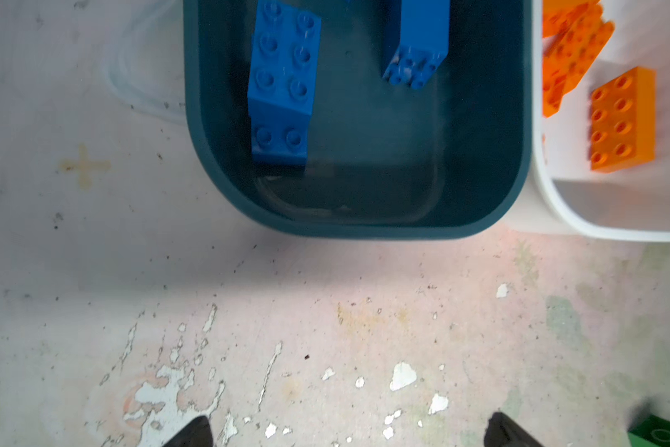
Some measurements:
Prompt: Does moving the small blue lego near column 417, row 10 rightward, as the camera sees it, eat into the gap between it and the small orange studded plastic brick near column 623, row 101?
Response: yes

Prompt: Wedging a spacer between the small blue lego near column 417, row 10 and the small orange studded plastic brick near column 623, row 101, should it be placed just right or left of the small blue lego near column 417, row 10 in the image?
Response: right

Prompt: A scan reads the image's pixels row by row starting from the top. Which does it reach first, the small blue lego near column 417, row 10 or the small orange studded plastic brick near column 623, row 101?
Response: the small blue lego

Prompt: To drag the white rounded plastic tub near column 668, row 200 away from the centre of the photo, which way should it be pulled, right or left?
Response: right

